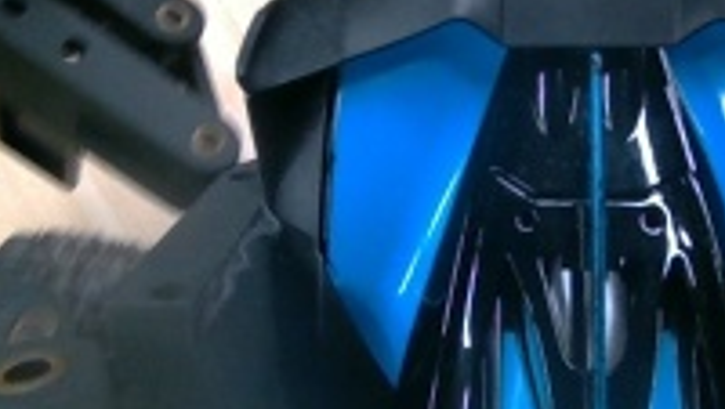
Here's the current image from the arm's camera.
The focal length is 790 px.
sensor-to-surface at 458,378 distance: 3 inches
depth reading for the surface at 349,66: 3 inches
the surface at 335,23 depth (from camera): 3 inches
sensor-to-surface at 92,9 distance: 5 inches
